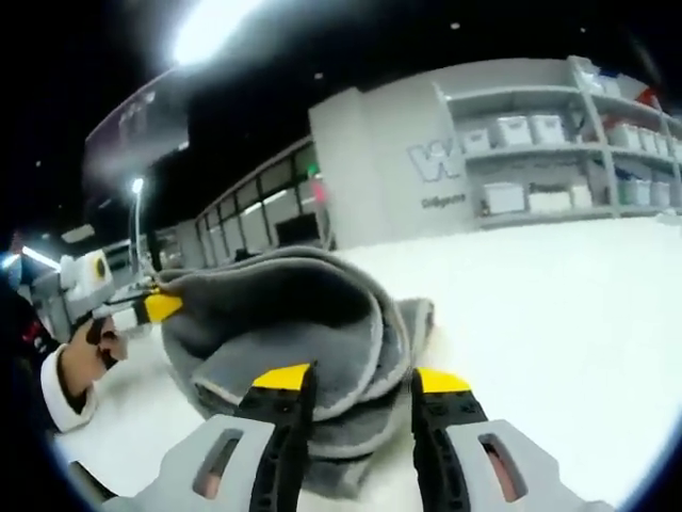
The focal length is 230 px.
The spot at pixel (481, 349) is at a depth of 16.1 centimeters.
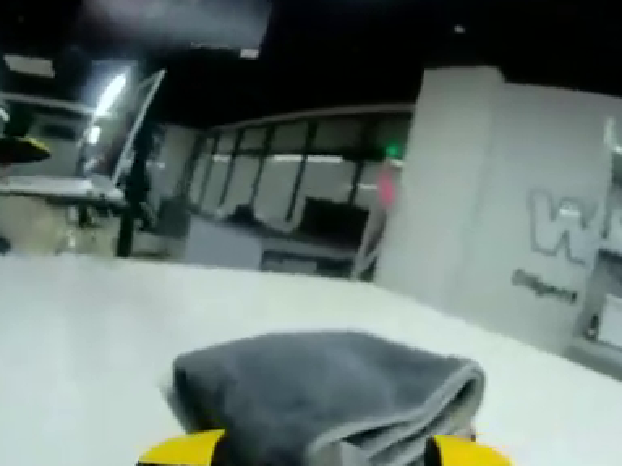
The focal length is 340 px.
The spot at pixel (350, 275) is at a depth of 291.8 centimeters.
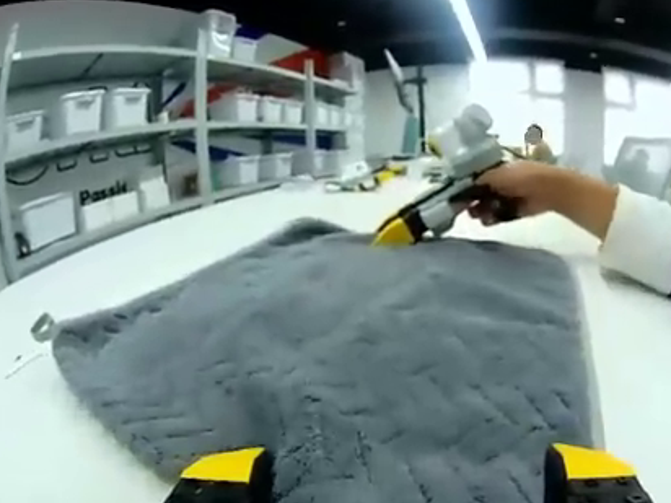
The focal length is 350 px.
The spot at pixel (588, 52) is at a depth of 378.7 centimeters.
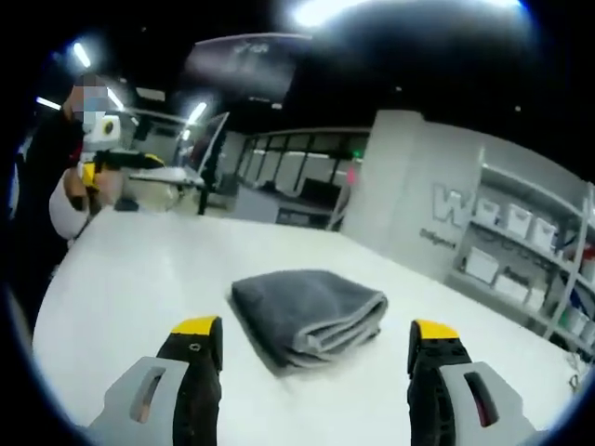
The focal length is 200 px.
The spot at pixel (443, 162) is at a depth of 211.4 centimeters.
